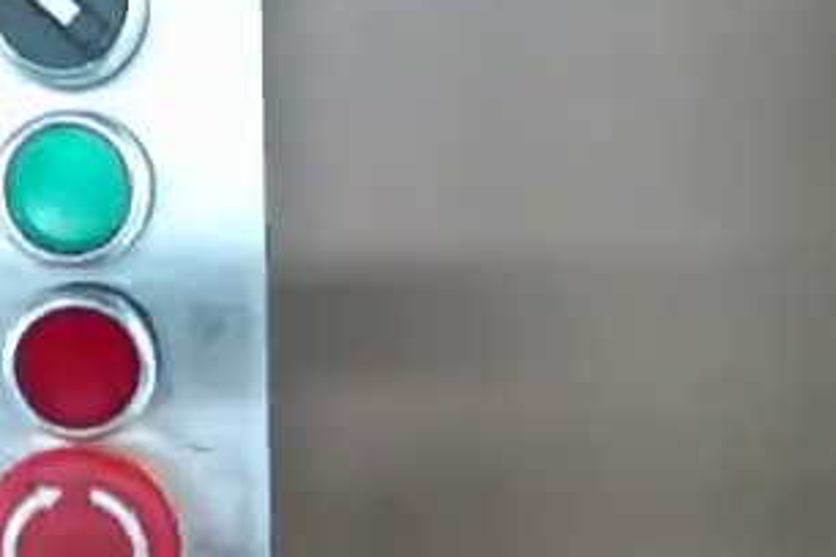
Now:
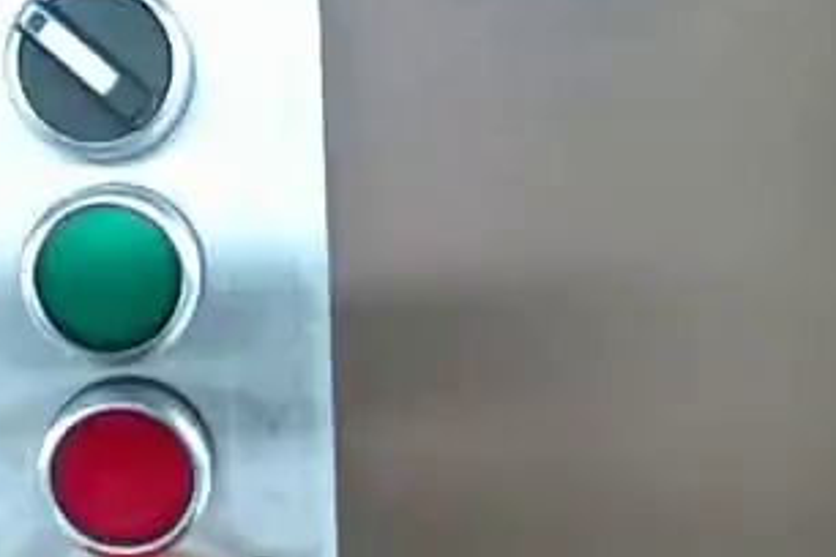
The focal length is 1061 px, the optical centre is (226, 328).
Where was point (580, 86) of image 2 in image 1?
[507, 40]
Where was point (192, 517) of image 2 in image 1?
[139, 405]
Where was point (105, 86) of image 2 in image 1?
[67, 17]
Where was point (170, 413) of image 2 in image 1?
[122, 313]
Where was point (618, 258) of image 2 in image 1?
[539, 199]
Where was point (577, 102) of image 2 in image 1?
[505, 55]
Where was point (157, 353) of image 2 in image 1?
[111, 261]
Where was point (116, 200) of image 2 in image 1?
[76, 121]
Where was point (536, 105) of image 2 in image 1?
[467, 57]
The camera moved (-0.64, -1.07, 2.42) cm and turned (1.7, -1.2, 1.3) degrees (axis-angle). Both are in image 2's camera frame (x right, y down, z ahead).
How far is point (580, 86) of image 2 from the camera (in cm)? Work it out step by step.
Same point in image 1: (507, 40)
Lens distortion: small
Without the rotation = (507, 40) rotated by (-1.7, 1.2, -1.3) degrees = (522, 65)
Shift in x = 522 - 580 = -58 px
Pixels from centre = 522 - 226 = 296 px
Depth = (focal length * move right - pixels from centre * move ahead) / shift = (1061 * (-0.64) - 296 * 2.42) / (-58) = (-679.04 - 716.32) / (-58) = -1395.36 / (-58) = 24.1 cm
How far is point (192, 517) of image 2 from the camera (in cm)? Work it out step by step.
Same point in image 1: (139, 405)
Lens distortion: small
Without the rotation = (139, 405) rotated by (-1.7, 1.2, -1.3) degrees = (163, 438)
Shift in y = 438 - 517 = -79 px
Pixels from centre = 438 - 328 = 110 px
Depth = (focal length * move down - pixels from centre * move ahead) / shift = (1061 * (-1.07) - 110 * 2.42) / (-79) = (-1135.27 - 266.2) / (-79) = -1401.47 / (-79) = 17.7 cm
